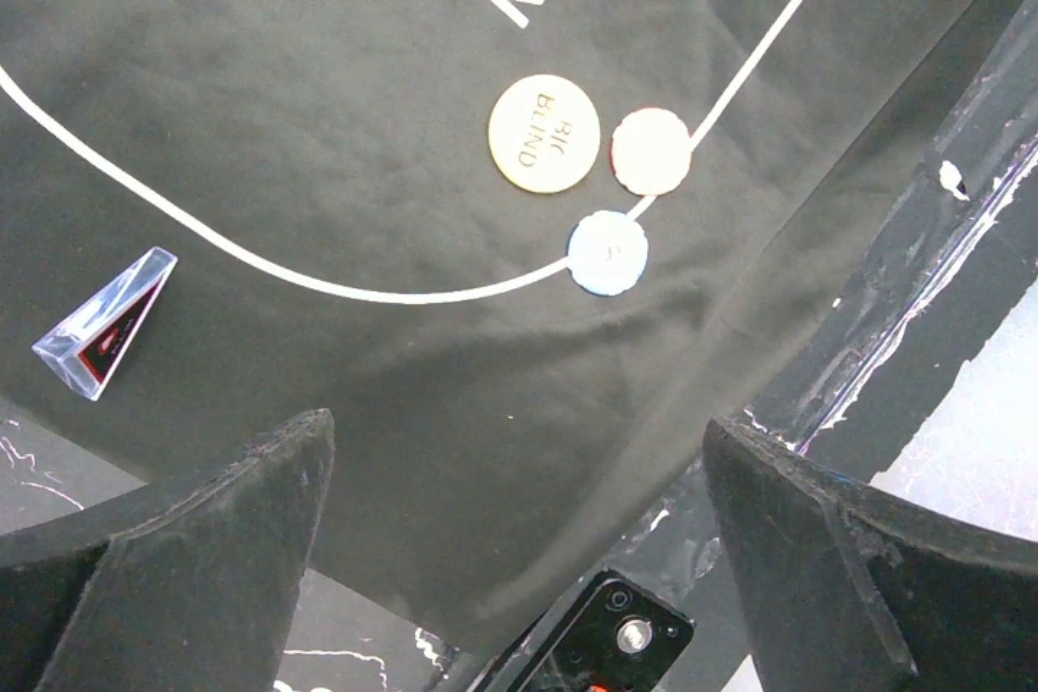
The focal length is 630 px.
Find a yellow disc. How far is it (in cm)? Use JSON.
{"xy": [542, 118], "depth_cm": 27.8}
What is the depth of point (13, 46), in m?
0.235
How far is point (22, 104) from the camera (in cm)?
23.9
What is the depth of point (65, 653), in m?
0.064
